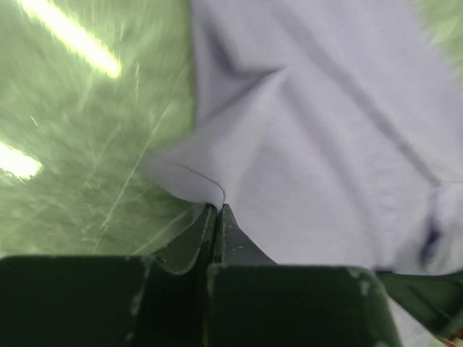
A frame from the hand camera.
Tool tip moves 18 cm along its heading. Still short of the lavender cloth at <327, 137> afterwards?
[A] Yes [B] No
B
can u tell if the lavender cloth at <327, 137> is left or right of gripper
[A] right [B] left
A
